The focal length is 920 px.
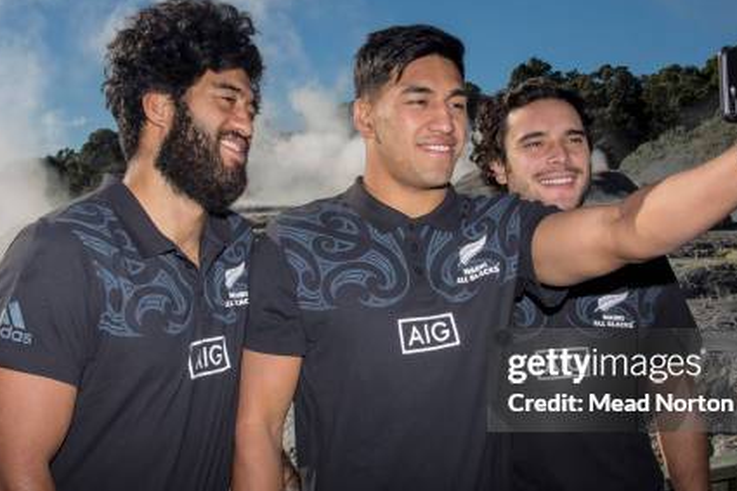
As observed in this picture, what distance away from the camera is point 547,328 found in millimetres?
2279

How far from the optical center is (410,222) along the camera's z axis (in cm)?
208

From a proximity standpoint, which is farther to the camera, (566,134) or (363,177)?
(566,134)

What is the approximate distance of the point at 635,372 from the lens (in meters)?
2.41

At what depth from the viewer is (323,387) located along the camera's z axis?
1.95 metres

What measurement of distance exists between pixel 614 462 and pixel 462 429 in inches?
20.9

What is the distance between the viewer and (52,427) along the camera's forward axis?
69.3 inches

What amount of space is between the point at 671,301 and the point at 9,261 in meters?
1.69

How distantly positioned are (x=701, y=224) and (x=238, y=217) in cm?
111

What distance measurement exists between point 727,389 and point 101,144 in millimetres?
40379

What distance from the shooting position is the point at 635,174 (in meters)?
36.7

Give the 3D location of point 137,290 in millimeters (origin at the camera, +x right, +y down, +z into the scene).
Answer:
(-468, 92, 1876)

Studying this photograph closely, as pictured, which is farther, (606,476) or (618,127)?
(618,127)

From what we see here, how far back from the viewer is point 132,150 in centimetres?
224

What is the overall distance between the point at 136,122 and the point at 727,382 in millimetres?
4366

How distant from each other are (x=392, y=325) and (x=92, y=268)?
614mm

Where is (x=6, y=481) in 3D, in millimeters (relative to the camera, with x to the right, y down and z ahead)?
(-683, 445, 1743)

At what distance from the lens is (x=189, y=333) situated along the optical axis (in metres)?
1.92

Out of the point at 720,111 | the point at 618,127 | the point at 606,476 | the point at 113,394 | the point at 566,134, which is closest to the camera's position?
the point at 720,111

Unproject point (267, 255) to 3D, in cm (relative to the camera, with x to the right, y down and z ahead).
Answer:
(-22, 2, 205)

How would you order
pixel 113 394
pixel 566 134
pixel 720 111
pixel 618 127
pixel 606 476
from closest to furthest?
pixel 720 111 → pixel 113 394 → pixel 606 476 → pixel 566 134 → pixel 618 127

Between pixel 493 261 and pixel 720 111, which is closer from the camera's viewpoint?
pixel 720 111

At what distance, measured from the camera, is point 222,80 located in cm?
223
